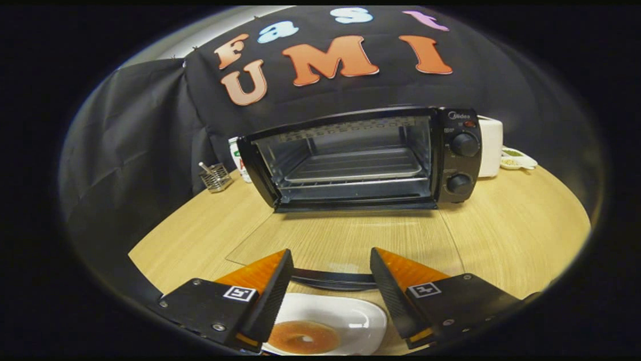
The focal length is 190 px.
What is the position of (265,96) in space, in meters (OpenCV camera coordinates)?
(-0.275, -0.477, 0.819)

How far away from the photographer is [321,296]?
161mm

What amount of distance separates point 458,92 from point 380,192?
0.665m

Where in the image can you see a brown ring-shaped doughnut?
(304, 336)

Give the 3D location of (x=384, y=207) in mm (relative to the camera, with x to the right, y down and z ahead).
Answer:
(92, 45, 257)

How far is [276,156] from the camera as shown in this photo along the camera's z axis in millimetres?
349

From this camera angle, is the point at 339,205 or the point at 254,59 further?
the point at 254,59

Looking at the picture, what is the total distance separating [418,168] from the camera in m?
0.266

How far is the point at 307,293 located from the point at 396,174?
22.3 centimetres

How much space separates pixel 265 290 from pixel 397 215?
238mm

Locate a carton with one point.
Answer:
(237, 158)

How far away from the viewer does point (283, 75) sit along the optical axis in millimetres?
727

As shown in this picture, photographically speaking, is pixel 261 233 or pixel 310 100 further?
pixel 310 100

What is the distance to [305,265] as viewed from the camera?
0.723 feet

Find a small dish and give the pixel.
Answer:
[519,159]

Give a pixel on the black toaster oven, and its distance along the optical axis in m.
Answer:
[359,158], 0.403 m

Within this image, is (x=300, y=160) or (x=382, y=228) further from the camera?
(x=300, y=160)

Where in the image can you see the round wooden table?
(519, 232)

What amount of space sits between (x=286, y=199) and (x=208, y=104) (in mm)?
1079

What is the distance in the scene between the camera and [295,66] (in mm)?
684

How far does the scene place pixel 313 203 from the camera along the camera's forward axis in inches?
12.56

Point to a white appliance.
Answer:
[490,146]

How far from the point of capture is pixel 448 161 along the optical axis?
0.195 metres
